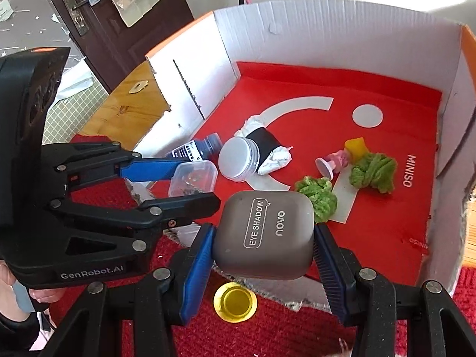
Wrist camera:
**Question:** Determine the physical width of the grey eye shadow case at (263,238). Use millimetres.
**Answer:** 46 millimetres

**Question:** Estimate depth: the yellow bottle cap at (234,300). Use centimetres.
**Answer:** 15.3 centimetres

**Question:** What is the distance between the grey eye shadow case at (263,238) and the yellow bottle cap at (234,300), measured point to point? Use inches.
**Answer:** 3.4 inches

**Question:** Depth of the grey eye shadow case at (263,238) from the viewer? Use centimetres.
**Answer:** 10.4 centimetres

